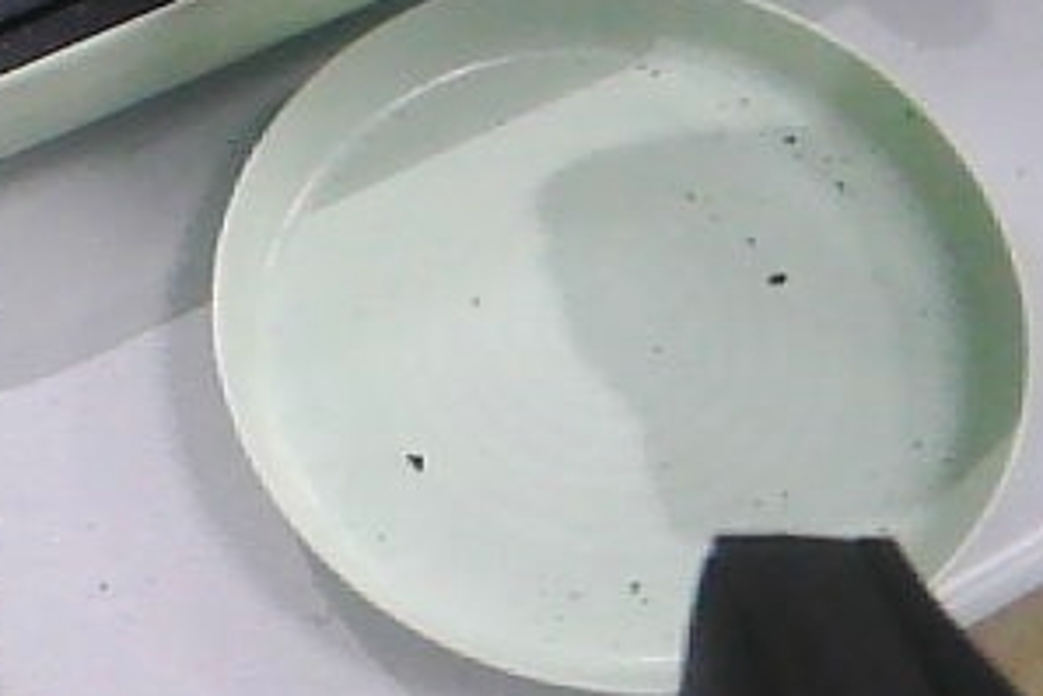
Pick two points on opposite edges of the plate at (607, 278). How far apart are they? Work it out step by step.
Actual size ~ 18.6 cm
Opposite edges: (260, 474), (961, 165)
Size in the image = sqrt((961 - 260)**2 + (474 - 165)**2) = 766 px
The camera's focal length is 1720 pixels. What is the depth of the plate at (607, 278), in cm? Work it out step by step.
Depth = focal length * actual size / size in the image = 1720 * 18.6 / 766 = 41.8 cm
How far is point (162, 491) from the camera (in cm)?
40.1
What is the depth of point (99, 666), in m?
0.382
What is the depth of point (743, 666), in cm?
10.4
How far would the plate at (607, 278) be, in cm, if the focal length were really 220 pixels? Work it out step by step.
Depth = focal length * actual size / size in the image = 220 * 18.6 / 766 = 5.3 cm
